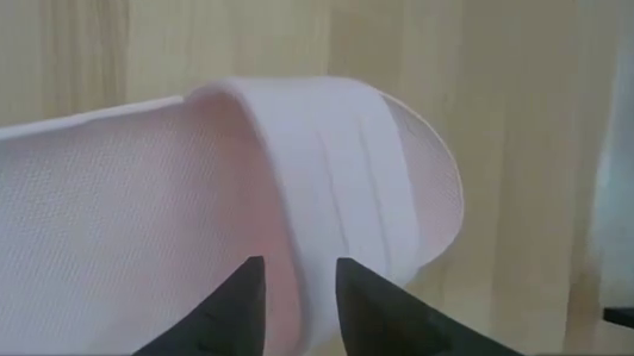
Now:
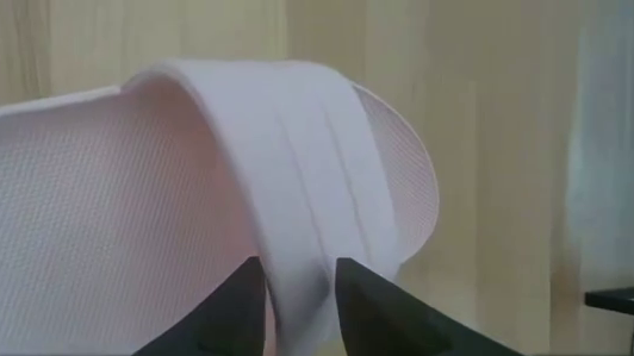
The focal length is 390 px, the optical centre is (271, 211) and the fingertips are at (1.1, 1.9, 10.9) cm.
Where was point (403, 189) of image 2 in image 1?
[428, 198]
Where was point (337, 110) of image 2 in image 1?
[373, 123]
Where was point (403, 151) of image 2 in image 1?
[430, 161]
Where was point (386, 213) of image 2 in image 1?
[412, 220]
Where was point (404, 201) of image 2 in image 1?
[429, 209]
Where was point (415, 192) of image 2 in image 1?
[439, 201]
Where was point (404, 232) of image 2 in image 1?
[425, 238]
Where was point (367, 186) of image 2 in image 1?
[396, 194]
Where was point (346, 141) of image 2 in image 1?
[379, 151]
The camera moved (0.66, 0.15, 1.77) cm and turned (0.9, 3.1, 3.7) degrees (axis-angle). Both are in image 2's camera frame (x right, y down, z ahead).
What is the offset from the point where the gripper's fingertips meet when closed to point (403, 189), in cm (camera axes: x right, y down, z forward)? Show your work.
Match in image 1: (428, 198)
Lens distortion: small
With the camera's turn undone = (428, 198) rotated by (-0.9, -3.1, -3.7) degrees = (403, 195)
Parallax in y = 195 - 189 = 6 px, too small to triangulate
Estimated depth: about 17.2 cm
Right of the camera = (x - centre x) * depth / focal length = (403 - 271) * 17.2 / 390 = 5.8 cm
Down from the camera = (y - centre y) * depth / focal length = (189 - 211) * 17.2 / 390 = -1.0 cm
From the fingertips = (right, down, depth) - fingertips = (5.8, -1.0, 17.2) - (1.1, 1.9, 10.9) = (4.7, -2.9, 6.3) cm
Between the fingers? no
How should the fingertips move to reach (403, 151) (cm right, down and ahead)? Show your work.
Match in image 1: (430, 161)
Lens distortion: small
With the camera's turn undone = (430, 161) rotated by (-0.9, -3.1, -3.7) degrees = (402, 159)
Parallax in y = 159 - 151 = 8 px, too small to triangulate
Estimated depth: about 17.2 cm
Right of the camera = (x - centre x) * depth / focal length = (403 - 271) * 17.2 / 390 = 5.8 cm
Down from the camera = (y - centre y) * depth / focal length = (151 - 211) * 17.2 / 390 = -2.6 cm
From the fingertips = (right, down, depth) - fingertips = (5.8, -2.6, 17.2) - (1.1, 1.9, 10.9) = (4.7, -4.5, 6.3) cm
Between the fingers? no
